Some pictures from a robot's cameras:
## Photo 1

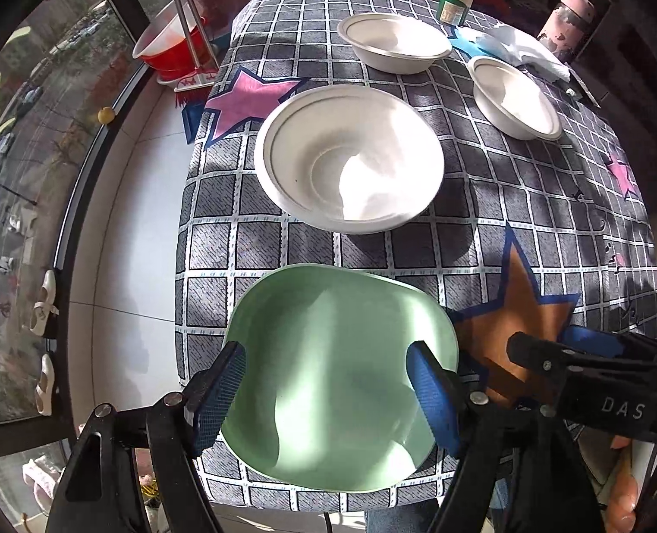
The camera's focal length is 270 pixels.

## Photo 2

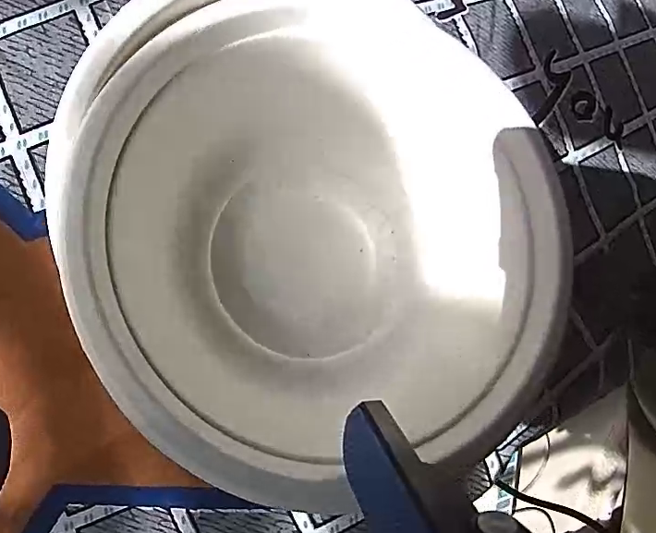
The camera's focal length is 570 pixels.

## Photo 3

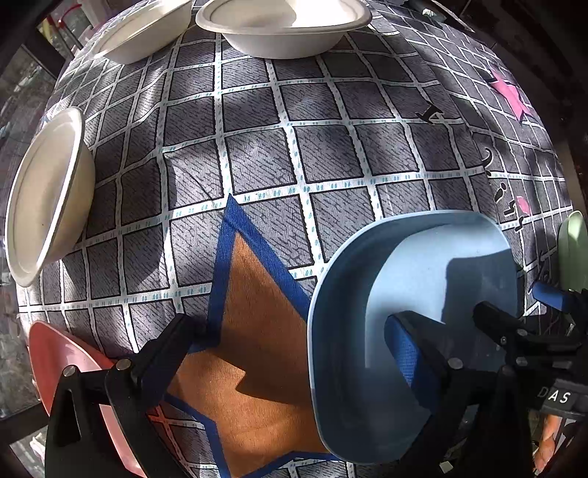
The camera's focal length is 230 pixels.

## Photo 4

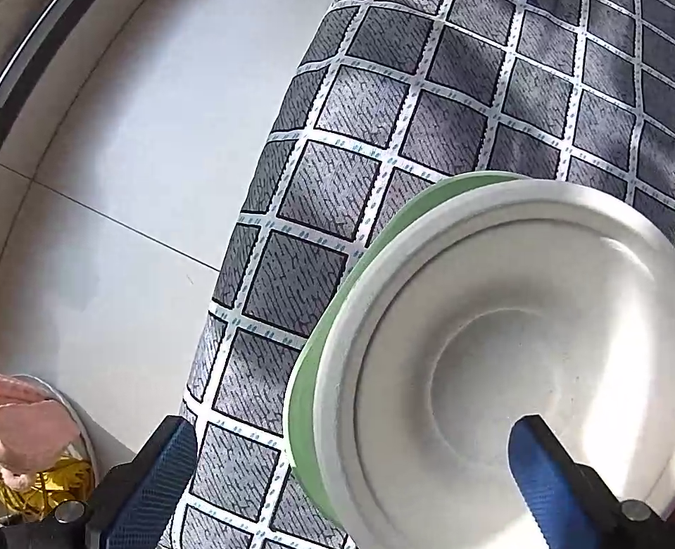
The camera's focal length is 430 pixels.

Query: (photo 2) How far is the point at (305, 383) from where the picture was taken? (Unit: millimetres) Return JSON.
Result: {"answer_mm": 172}
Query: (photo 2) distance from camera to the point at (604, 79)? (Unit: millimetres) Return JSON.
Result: {"answer_mm": 288}
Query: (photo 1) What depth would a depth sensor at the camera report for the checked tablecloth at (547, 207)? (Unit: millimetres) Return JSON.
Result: {"answer_mm": 220}
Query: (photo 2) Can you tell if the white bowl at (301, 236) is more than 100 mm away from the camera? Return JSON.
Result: {"answer": true}
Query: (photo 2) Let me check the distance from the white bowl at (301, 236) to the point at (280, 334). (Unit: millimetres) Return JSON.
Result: {"answer_mm": 32}
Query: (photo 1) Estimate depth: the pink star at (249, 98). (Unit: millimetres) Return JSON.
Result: {"answer_mm": 236}
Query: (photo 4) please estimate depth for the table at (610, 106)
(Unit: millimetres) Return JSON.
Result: {"answer_mm": 183}
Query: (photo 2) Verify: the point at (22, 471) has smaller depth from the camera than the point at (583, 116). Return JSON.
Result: {"answer": true}
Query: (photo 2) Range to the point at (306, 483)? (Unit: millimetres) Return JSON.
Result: {"answer_mm": 144}
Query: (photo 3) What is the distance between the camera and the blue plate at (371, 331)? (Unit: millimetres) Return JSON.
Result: {"answer_mm": 114}
